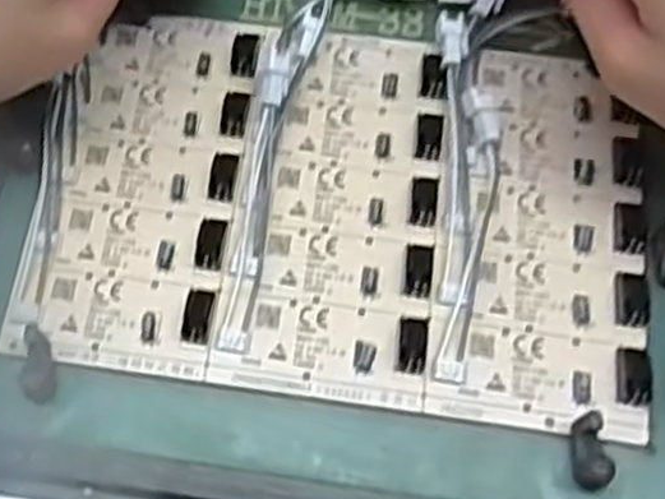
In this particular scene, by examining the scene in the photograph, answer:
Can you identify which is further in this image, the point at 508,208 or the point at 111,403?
the point at 508,208

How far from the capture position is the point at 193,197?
31.2cm

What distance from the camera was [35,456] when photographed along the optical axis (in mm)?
274

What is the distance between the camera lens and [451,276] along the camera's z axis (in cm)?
30.4

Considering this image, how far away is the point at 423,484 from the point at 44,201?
14.7cm

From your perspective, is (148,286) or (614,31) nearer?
(614,31)

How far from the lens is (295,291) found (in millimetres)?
302

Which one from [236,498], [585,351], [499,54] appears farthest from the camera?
[499,54]

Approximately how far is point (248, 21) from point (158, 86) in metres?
0.042

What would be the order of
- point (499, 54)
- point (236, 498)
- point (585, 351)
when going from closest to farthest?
point (236, 498)
point (585, 351)
point (499, 54)

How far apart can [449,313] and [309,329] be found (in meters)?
0.043

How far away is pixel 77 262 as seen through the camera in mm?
302

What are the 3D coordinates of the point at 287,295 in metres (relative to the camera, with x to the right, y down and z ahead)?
(-0.014, 0.014, 0.302)

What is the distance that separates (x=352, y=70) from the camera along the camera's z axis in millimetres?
334

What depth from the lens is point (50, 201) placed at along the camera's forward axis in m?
0.307

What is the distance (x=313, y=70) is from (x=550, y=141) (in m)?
0.083

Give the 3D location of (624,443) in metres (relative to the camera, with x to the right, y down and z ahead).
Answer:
(0.084, 0.056, 0.292)

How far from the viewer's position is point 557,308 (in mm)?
305

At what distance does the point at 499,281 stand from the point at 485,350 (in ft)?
0.076

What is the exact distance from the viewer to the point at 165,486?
26.9 centimetres

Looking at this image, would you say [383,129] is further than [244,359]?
Yes

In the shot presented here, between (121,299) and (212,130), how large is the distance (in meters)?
0.065

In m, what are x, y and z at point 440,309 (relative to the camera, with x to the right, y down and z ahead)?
(0.033, 0.018, 0.300)
